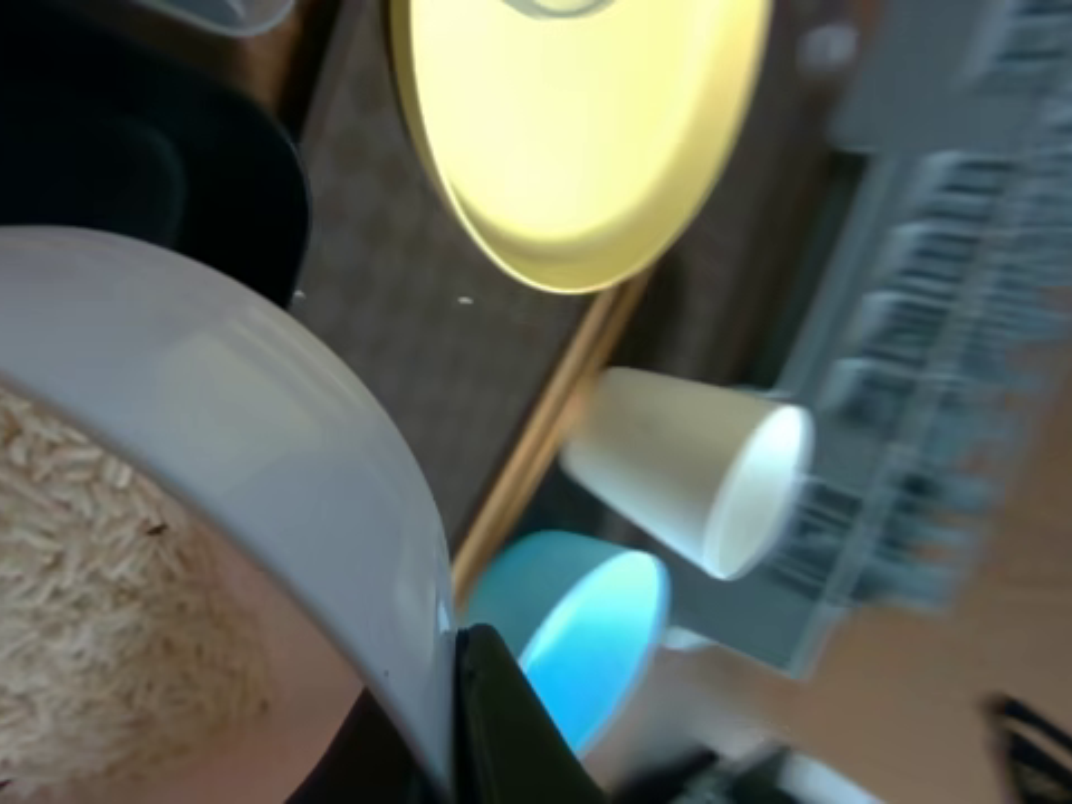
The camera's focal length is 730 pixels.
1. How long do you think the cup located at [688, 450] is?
It comes to about 10 centimeters.
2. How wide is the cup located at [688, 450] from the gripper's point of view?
6 centimeters
